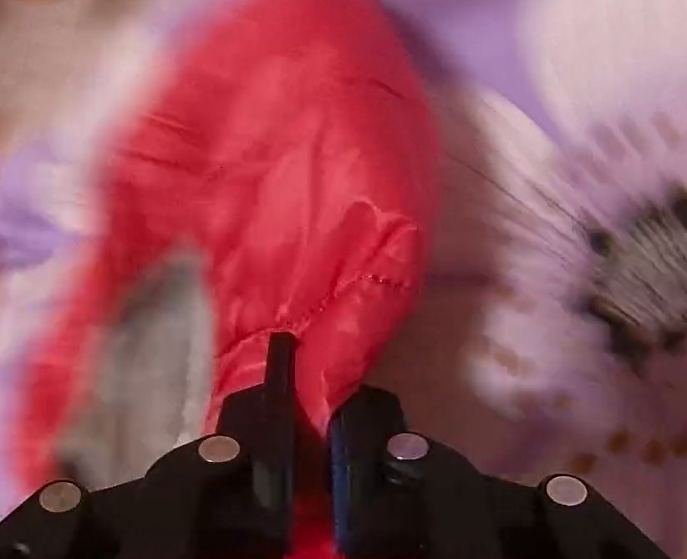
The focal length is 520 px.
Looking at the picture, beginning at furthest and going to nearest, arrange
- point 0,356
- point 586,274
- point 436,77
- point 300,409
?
point 0,356, point 436,77, point 586,274, point 300,409

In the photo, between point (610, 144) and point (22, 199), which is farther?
point (22, 199)

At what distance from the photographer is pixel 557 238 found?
0.127 metres

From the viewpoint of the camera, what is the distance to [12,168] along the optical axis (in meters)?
0.365

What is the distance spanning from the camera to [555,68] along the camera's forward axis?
0.147 metres

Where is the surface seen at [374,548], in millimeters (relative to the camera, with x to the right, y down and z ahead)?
(5, 41, 70)

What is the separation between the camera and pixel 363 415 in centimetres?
9.2

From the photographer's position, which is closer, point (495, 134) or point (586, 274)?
point (586, 274)

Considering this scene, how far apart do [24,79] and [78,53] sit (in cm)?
21.9

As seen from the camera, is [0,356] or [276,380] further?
[0,356]

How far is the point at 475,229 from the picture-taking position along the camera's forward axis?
14.4 cm

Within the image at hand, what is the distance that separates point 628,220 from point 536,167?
33mm

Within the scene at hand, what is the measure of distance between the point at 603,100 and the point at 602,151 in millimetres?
19

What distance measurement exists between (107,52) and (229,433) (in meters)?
0.278

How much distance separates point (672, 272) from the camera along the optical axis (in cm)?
10.4

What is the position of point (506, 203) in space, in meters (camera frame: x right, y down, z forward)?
(0.046, -0.021, 0.141)

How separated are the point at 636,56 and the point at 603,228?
60mm

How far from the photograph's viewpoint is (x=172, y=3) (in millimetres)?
234

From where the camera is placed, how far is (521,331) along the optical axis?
0.124 m

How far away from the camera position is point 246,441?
0.277 feet

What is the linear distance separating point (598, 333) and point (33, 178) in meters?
0.396

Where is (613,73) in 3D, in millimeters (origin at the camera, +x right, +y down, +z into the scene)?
(84, -60, 133)

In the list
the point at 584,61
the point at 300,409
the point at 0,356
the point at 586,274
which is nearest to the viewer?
the point at 300,409
